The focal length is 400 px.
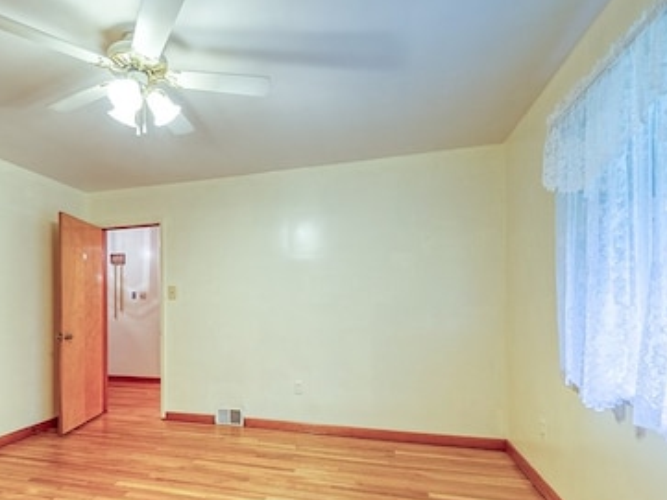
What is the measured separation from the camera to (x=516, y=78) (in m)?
2.48

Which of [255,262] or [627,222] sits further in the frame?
[255,262]

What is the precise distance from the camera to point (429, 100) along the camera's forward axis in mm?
2628

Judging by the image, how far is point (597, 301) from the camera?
6.05 feet

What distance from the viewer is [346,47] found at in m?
1.99

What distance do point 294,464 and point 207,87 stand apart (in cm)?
242

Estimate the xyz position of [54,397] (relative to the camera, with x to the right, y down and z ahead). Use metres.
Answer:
(-2.61, 1.37, 3.06)

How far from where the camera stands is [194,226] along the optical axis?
3.65 metres

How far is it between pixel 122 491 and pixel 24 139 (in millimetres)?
2477

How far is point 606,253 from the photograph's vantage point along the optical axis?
1.81 meters

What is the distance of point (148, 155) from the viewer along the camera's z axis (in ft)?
9.74

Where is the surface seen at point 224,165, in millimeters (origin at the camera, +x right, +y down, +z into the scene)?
(-980, -699, 3348)

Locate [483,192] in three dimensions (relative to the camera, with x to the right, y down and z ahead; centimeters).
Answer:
(106, -39, 347)

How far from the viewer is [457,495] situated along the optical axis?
7.79 ft

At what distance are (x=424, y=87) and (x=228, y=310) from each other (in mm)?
2325

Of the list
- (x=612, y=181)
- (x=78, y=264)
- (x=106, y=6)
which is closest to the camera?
(x=106, y=6)

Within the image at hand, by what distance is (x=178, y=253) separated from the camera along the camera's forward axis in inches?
143

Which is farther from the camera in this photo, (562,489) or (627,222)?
(562,489)

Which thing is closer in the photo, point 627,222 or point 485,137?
point 627,222

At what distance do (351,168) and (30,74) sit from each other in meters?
2.41

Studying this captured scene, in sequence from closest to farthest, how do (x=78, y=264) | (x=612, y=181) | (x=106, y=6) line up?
(x=106, y=6) → (x=612, y=181) → (x=78, y=264)

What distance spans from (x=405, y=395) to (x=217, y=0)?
2959mm

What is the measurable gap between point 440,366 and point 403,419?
532mm
